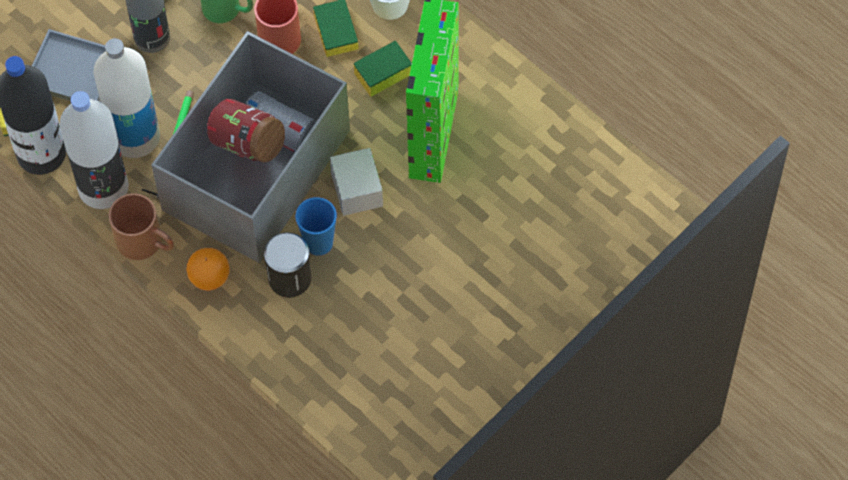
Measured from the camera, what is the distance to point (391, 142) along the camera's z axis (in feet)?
14.906

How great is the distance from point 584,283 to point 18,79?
3.321 ft

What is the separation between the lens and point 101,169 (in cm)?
436.6

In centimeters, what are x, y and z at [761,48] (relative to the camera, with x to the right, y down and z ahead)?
(72.6, -41.2, 557.1)

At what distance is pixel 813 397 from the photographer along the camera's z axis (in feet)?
17.107

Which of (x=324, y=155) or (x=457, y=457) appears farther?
(x=324, y=155)

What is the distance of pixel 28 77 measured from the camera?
4289 mm

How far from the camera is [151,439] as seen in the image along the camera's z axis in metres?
5.188

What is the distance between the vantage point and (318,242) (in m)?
4.388

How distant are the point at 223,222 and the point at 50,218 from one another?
1123mm

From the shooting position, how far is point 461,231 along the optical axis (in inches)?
175.82

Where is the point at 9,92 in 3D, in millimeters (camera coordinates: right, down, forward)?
(-687, -245, 4296)

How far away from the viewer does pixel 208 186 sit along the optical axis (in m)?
4.506

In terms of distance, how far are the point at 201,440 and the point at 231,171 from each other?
2.803ft

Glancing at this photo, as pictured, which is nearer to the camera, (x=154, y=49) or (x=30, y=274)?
(x=154, y=49)

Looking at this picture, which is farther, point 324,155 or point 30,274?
point 30,274

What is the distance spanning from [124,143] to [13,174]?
3.365 feet
